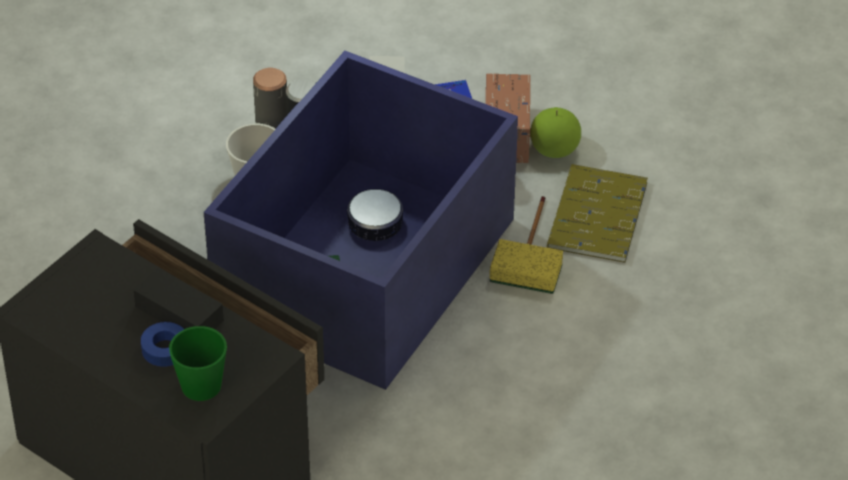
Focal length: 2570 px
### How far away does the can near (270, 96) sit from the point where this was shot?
13.1 ft

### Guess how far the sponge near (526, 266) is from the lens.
12.7 ft

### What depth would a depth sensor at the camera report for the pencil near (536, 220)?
13.0 ft

